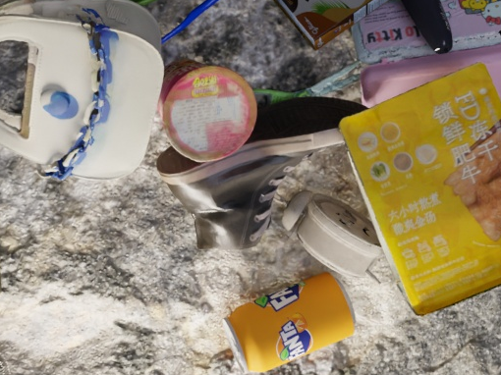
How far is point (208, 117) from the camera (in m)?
0.887
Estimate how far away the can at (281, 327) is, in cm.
105.0
